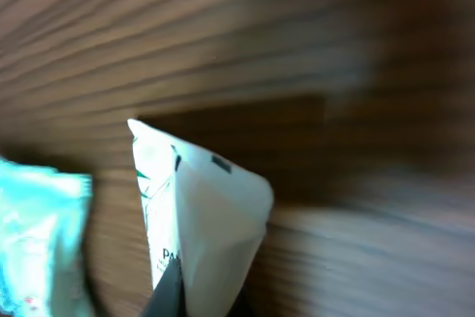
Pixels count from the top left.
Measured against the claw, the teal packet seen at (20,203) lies left.
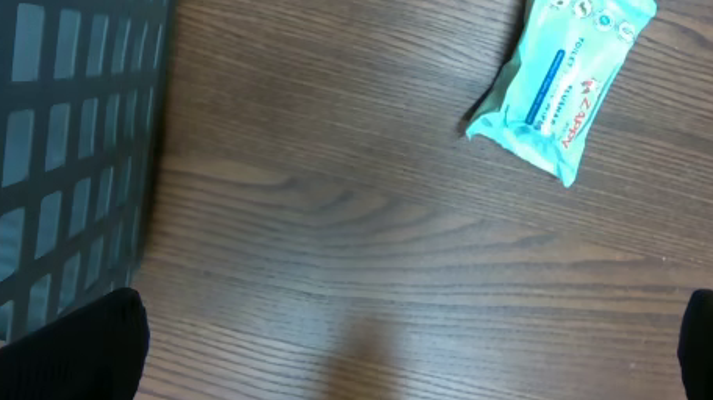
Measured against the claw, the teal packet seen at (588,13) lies right.
